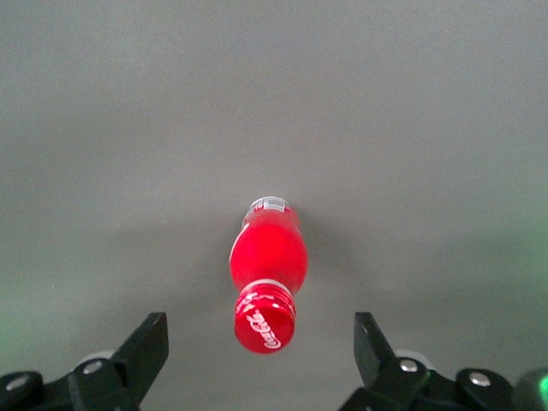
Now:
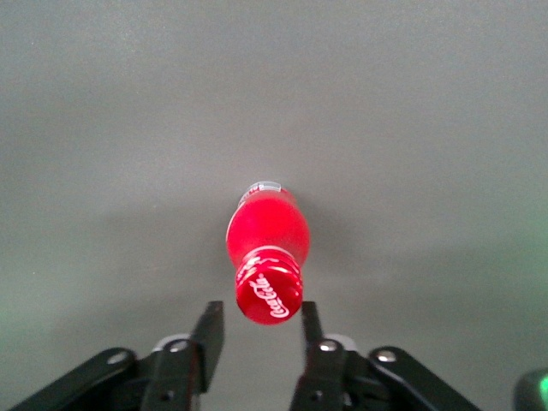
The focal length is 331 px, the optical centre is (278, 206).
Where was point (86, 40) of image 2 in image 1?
[97, 67]
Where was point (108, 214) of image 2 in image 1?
[121, 229]
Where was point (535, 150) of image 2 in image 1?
[531, 159]
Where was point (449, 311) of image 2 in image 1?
[450, 315]
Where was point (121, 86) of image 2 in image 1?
[130, 109]
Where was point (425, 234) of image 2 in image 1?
[425, 242]
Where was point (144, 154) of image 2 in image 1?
[154, 172]
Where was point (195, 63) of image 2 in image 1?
[200, 85]
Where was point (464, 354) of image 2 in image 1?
[465, 355]
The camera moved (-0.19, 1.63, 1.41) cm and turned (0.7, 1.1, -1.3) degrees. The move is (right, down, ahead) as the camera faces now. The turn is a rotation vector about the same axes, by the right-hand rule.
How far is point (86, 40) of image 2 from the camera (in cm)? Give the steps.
In image 1: (97, 67)
Lens distortion: small
Corrected for the turn = (97, 67) rotated by (-0.7, -1.1, 1.3) degrees = (93, 66)
Disparity in y = 66 - 40 = 26 px
Pixels from centre = 66 - 206 = -140 px
Depth = (focal length * move down - pixels from centre * move ahead) / disparity = (331 * 1.63 - (-140) * 1.41) / 26 = (539.53 - (-197.4)) / 26 = 736.93 / 26 = 28.3 cm
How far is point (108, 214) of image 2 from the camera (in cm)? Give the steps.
In image 1: (121, 229)
Lens distortion: small
Corrected for the turn = (121, 229) rotated by (-0.7, -1.1, 1.3) degrees = (112, 230)
Disparity in y = 230 - 214 = 16 px
Pixels from centre = 230 - 206 = 24 px
Depth = (focal length * move down - pixels from centre * move ahead) / disparity = (331 * 1.63 - 24 * 1.41) / 16 = (539.53 - 33.84) / 16 = 505.69 / 16 = 31.6 cm
